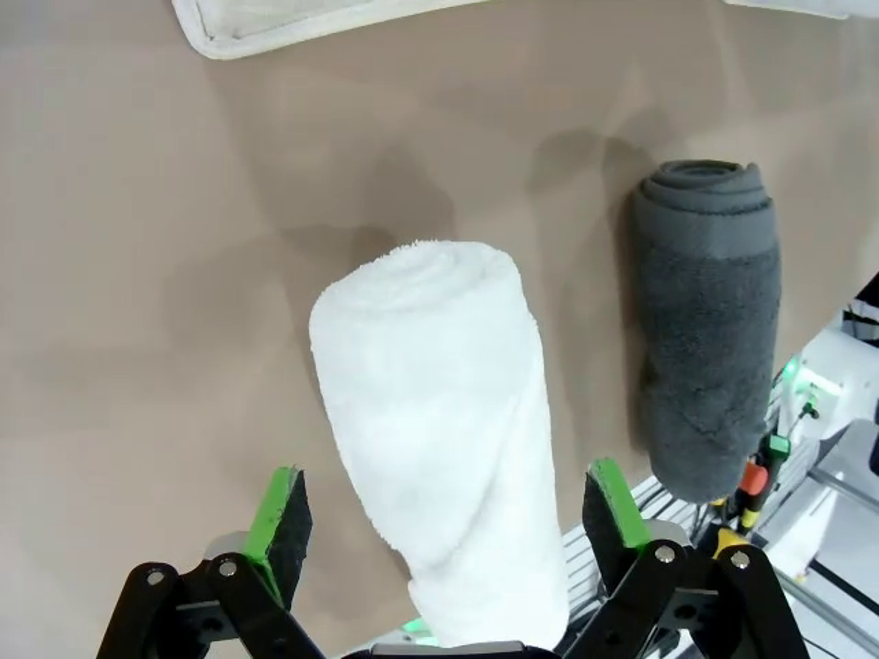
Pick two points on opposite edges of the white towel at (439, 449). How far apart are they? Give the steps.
True size ≈ 8.3 cm
Endpoints: (343, 461), (550, 437)
Apparent size = √((550 - 343)² + (461 - 437)²) = 208 px
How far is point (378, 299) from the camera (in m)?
0.158
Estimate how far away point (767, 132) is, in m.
0.289
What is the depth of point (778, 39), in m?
0.274
